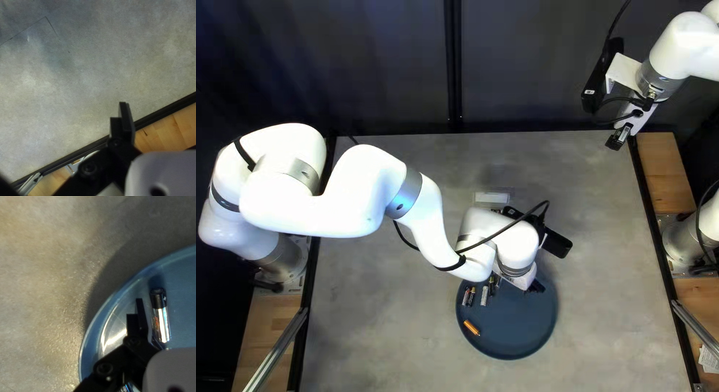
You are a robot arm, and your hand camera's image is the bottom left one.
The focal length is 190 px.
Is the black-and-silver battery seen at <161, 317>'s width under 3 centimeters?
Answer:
yes
